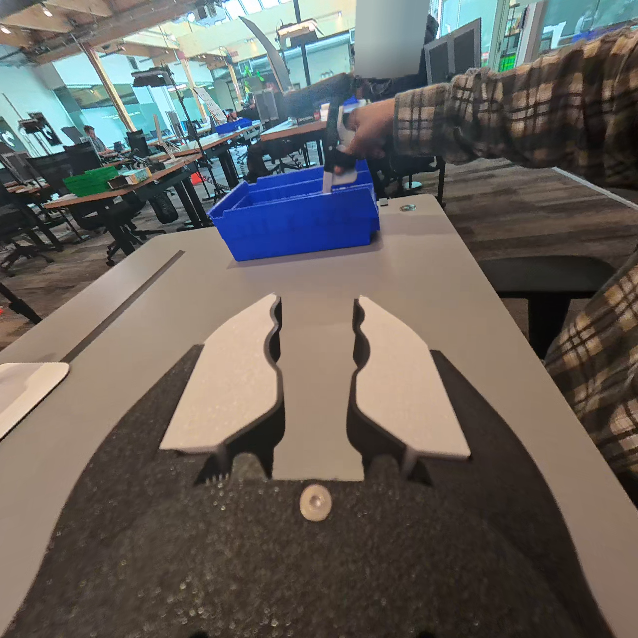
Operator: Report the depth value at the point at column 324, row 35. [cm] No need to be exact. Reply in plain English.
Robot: The camera is 485 cm from the point at column 324, row 35.
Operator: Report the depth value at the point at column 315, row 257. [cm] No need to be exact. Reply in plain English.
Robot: The camera is 49 cm from the point at column 315, row 257.
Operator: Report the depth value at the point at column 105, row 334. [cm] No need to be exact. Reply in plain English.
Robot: The camera is 42 cm from the point at column 105, row 334.
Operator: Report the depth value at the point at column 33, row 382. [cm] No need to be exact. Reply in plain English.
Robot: The camera is 36 cm from the point at column 33, row 382.
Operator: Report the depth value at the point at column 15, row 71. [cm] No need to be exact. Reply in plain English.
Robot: The camera is 479 cm from the point at column 15, row 71.
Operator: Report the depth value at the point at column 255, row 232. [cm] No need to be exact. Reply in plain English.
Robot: The camera is 48 cm from the point at column 255, row 232.
